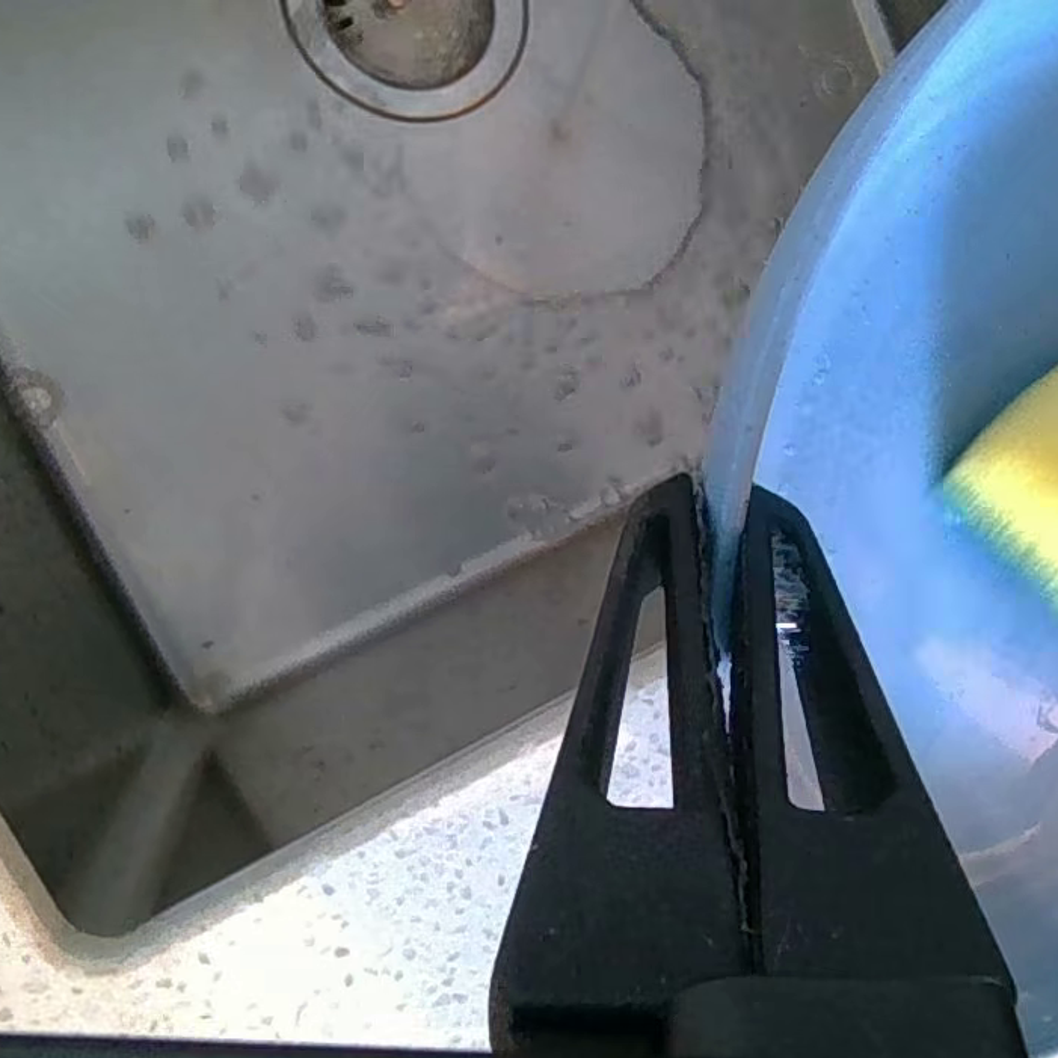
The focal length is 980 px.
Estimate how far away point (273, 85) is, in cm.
45.3
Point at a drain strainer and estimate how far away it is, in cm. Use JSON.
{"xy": [414, 58], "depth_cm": 47.3}
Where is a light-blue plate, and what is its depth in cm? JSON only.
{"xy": [1004, 228], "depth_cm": 17.4}
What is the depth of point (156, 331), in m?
0.440
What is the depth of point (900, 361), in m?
0.169
